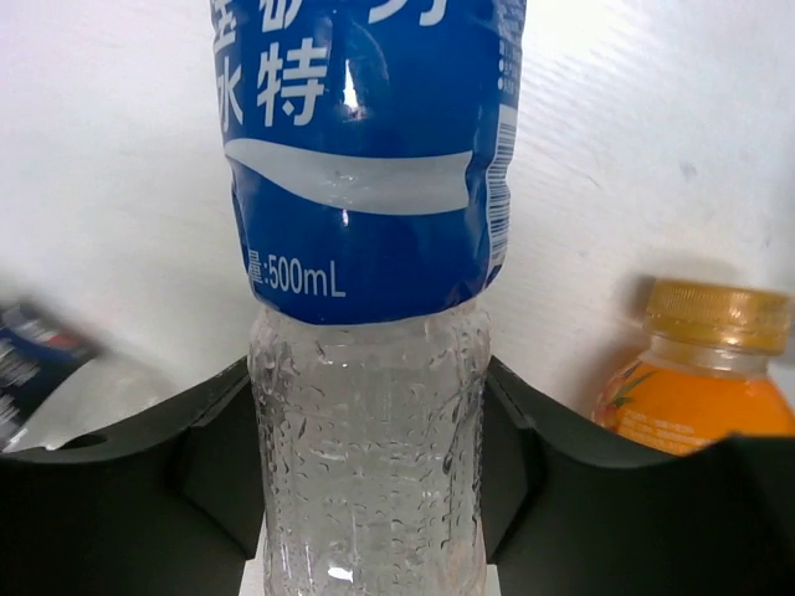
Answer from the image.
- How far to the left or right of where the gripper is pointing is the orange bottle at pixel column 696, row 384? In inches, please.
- 3.9 in right, roughly.
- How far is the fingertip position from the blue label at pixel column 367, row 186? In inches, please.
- My estimate: 2.8 in.
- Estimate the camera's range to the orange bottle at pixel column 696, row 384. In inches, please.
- Maybe 5.9 in.
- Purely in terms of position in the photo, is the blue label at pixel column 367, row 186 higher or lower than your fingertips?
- The blue label at pixel column 367, row 186 is higher in the photo.
